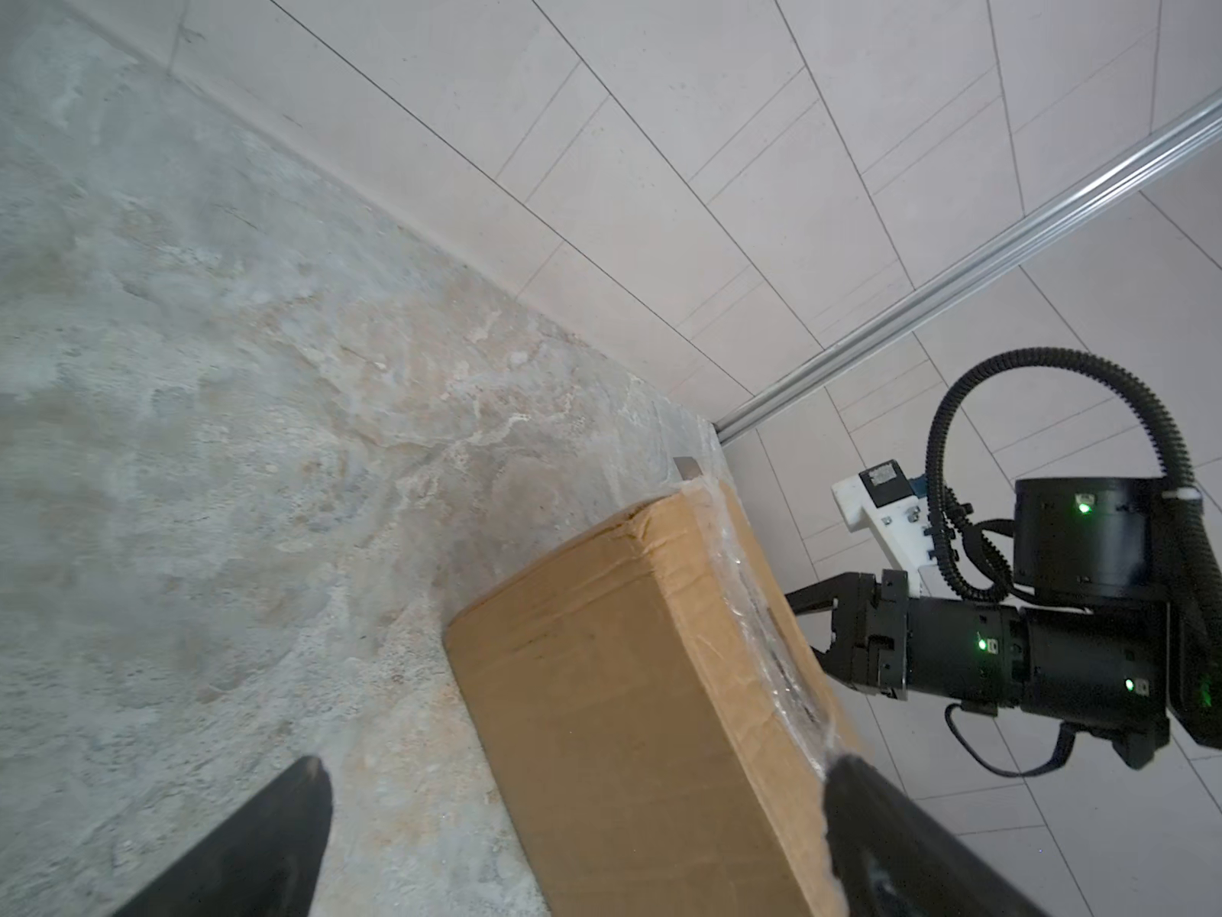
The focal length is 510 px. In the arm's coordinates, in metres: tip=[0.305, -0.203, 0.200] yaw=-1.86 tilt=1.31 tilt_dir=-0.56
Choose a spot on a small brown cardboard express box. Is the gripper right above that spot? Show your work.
Small brown cardboard express box: pixel (658, 717)
Spot straight below the gripper: (222, 894)
Offset right in the image ≈ 0.120 m
Offset up in the image ≈ 0.057 m
Image right, in the arm's axes = (cos(yaw), sin(yaw)) = (cos(-1.86), sin(-1.86)) = (-0.285, -0.958)
Image up, in the arm's axes = (-sin(yaw), cos(yaw)) = (0.958, -0.285)
Move = offset right × image right + offset up × image up = 0.120 × (-0.285, -0.958) + 0.057 × (0.958, -0.285) = (0.020, -0.131) m
New position = tip + move = (0.305, -0.203) + (0.020, -0.131) = (0.325, -0.334) m
Length of the move = √(0.020² + (-0.131)²) = 0.133 m
Lined up (within 0.02 m)? 0.133 ≥ 0.02, so no
